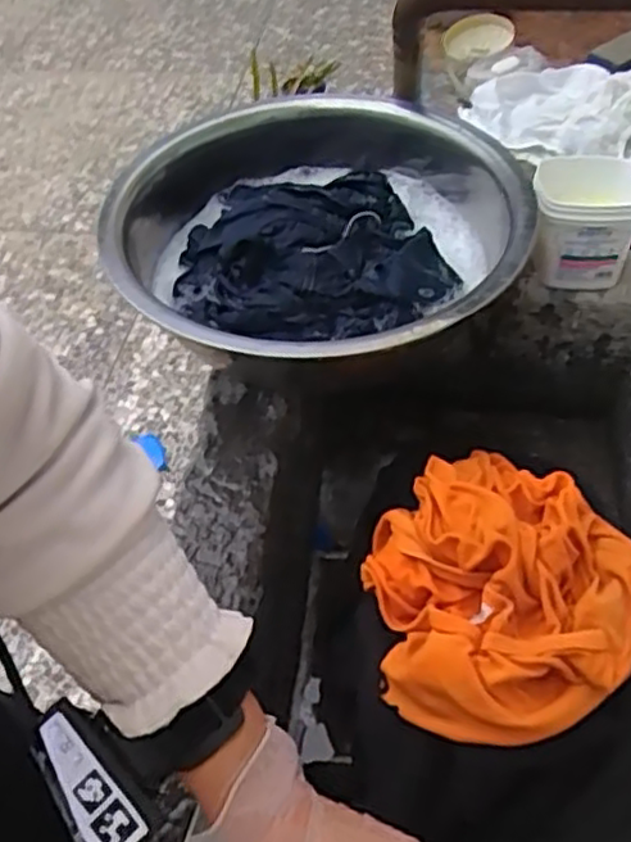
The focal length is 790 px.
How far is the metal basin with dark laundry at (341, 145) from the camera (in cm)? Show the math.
Endpoints: (96, 227), (535, 227)
True size ≈ 40.1 cm
Size in pixels = 535 - 96 = 439 px
Distance = focal length · true size / size in pixels = 790 · 40.1 / 439 = 72.2 cm
